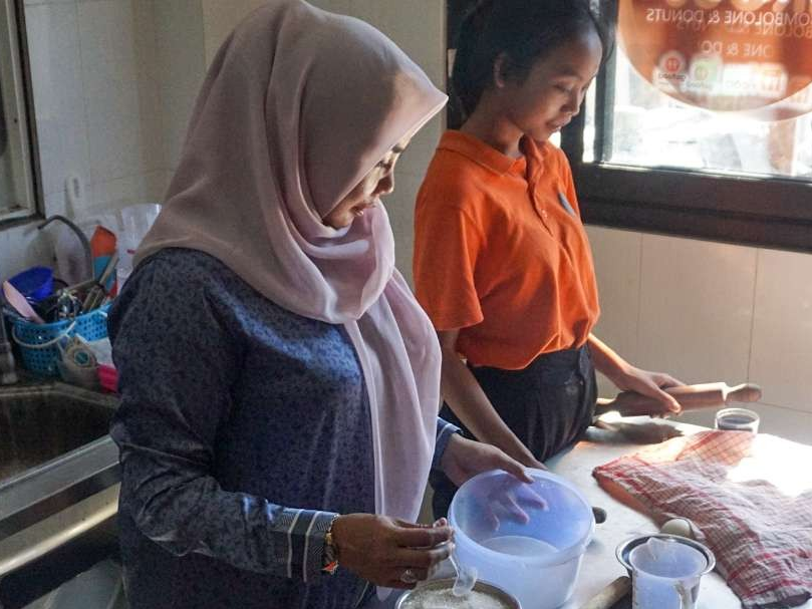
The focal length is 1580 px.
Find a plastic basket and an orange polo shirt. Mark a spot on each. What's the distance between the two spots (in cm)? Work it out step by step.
Plastic basket: pixel (52, 337), depth ≈ 383.7 cm
Orange polo shirt: pixel (504, 252), depth ≈ 314.5 cm
Offset across the image ≈ 105.3 cm
Depth offset = 383.7 − 314.5 = 69.2 cm
Straight-line distance = √(offset across the image² + depth offset²) = √(105.3² + 69.2²) = 126.0 cm
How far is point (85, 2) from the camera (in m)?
4.168
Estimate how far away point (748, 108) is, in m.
3.846
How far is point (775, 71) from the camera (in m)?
3.771
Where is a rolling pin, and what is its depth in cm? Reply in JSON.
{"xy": [684, 398], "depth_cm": 349.0}
